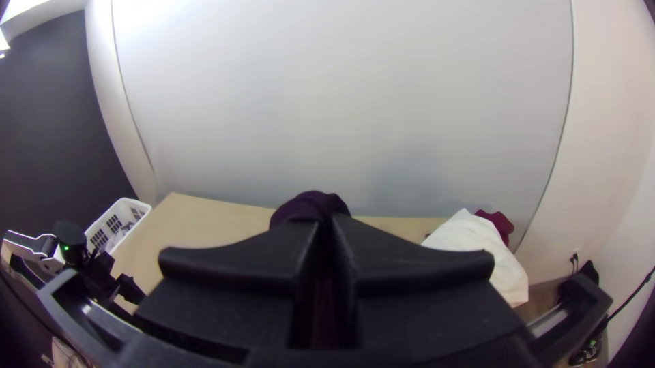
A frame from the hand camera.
the surface at (275, 42)–the surface at (256, 61) distance	3.5 inches.
more distant of the surface at (321, 182) / the surface at (398, 72)	The surface at (321, 182).
d(the surface at (414, 111), the surface at (398, 72))	4.5 inches.
nearer of the surface at (220, 168) and the surface at (498, 264)	The surface at (498, 264).
